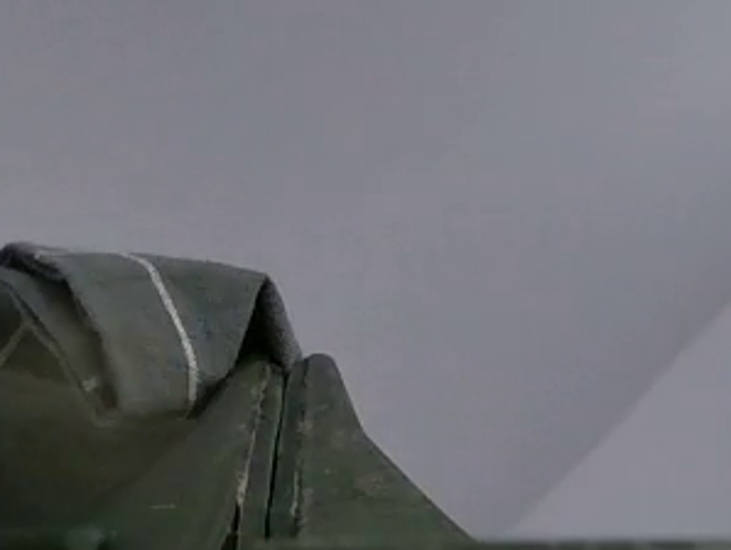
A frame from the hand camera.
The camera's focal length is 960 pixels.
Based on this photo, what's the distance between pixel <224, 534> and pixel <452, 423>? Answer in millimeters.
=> 732 millimeters
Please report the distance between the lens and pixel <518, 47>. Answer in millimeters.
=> 590 millimeters
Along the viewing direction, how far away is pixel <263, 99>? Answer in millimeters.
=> 544 millimeters
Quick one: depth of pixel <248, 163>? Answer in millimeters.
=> 567 millimeters
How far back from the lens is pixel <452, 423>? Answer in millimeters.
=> 800 millimeters
